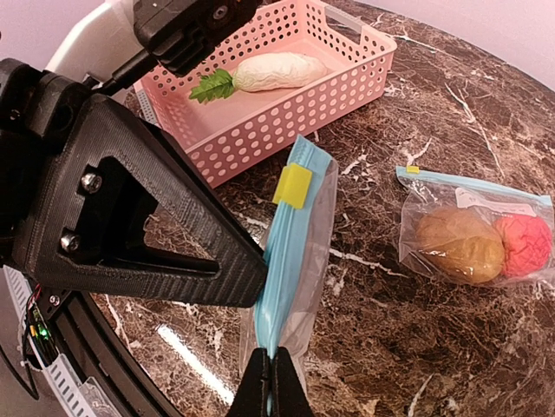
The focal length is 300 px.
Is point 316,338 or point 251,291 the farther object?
point 316,338

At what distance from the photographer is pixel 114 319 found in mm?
284

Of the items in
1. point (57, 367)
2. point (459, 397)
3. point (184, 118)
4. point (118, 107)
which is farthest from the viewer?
point (184, 118)

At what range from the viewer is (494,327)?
21.6cm

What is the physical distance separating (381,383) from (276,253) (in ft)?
0.683

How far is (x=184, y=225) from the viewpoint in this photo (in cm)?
9.2

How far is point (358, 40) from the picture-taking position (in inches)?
15.92

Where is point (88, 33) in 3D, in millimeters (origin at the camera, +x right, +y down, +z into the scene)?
(-68, -66, 85)

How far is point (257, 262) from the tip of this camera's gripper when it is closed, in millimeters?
35

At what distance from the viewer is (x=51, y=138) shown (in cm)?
7.1

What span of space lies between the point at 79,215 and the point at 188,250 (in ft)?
0.758

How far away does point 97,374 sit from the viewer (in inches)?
10.05

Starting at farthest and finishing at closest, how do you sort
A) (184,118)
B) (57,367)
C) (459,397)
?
(184,118) → (57,367) → (459,397)

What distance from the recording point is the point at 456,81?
14.27 inches

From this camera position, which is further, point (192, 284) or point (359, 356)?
point (359, 356)

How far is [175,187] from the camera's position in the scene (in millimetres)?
89

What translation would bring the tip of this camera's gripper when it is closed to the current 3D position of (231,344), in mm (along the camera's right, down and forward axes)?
(-36, 75, 164)

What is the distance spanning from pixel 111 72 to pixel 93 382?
31.3 cm

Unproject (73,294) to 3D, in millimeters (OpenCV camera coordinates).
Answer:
(-243, 105, 303)

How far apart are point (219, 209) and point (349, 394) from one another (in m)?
0.222

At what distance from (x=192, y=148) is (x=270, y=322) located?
210 mm

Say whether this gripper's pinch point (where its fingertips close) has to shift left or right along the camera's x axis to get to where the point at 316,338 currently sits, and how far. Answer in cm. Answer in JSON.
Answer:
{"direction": "right", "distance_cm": 4.2}

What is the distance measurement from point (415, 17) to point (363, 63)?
354 mm

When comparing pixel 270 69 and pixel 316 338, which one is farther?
pixel 270 69

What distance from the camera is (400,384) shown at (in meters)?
0.215

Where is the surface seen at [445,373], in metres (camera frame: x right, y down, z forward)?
(0.160, 0.149, 0.209)

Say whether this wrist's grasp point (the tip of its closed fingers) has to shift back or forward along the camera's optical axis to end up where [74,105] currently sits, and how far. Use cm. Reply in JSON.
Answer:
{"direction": "back", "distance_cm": 2.0}
